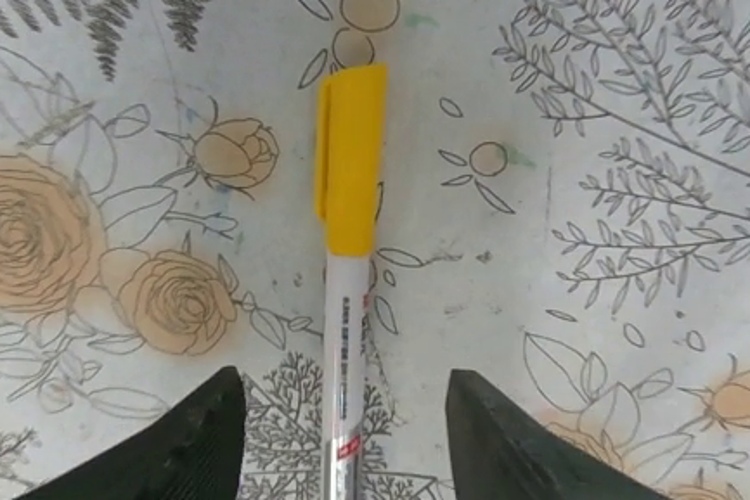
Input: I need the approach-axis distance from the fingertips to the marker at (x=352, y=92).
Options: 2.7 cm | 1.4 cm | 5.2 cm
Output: 5.2 cm
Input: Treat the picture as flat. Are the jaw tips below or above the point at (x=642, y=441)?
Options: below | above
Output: above
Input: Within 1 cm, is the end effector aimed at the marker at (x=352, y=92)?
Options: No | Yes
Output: No
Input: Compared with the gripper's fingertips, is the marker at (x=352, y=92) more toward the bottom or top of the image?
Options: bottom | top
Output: top
